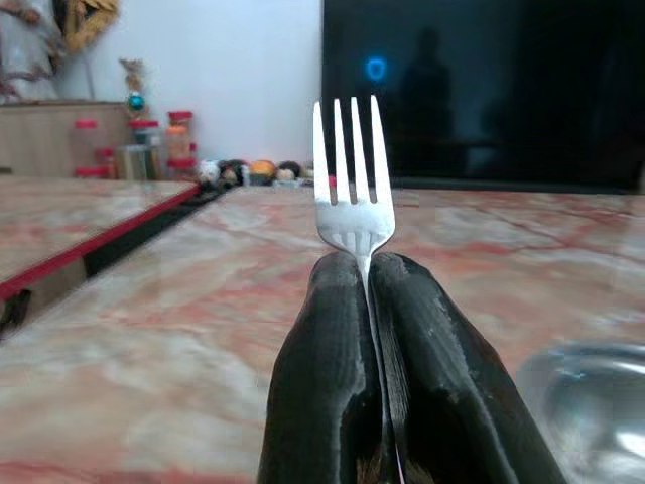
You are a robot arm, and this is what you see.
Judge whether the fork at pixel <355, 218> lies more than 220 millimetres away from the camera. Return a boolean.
False
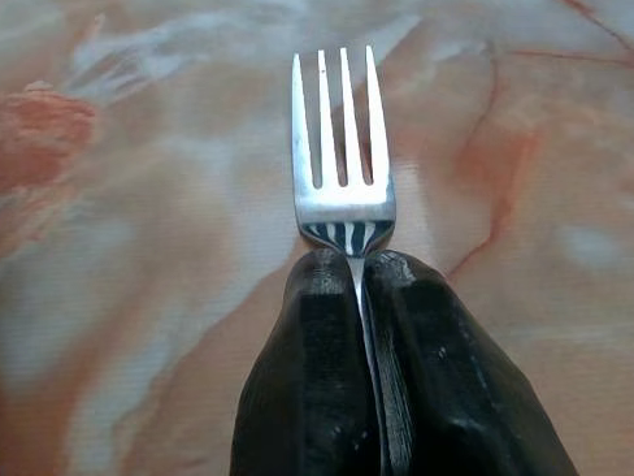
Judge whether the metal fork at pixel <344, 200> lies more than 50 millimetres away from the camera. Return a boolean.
True
